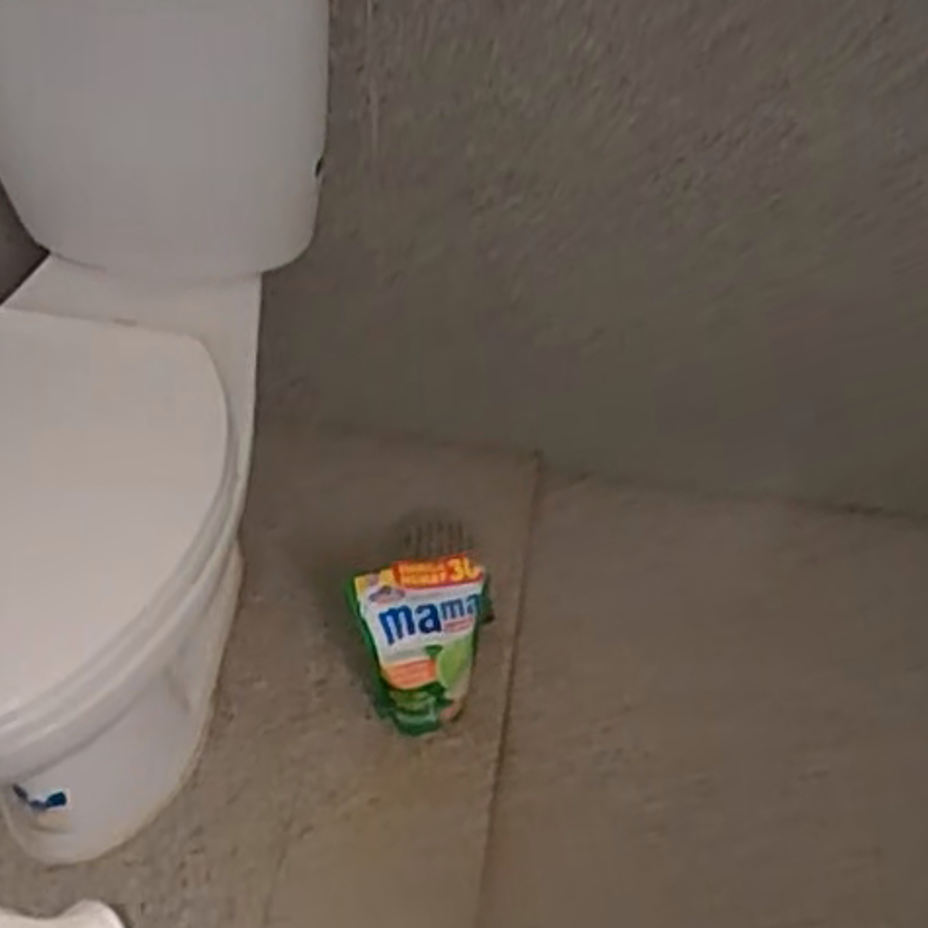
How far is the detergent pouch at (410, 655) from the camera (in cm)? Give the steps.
Endpoints: (418, 559), (418, 736)
Real size ≈ 18.5 cm
Size in pixels = 736 - 559 = 177 px
Focal length ≈ 1170 px
Depth = focal length * real size / size in pixels = 1170 * 18.5 / 177 = 122.3 cm
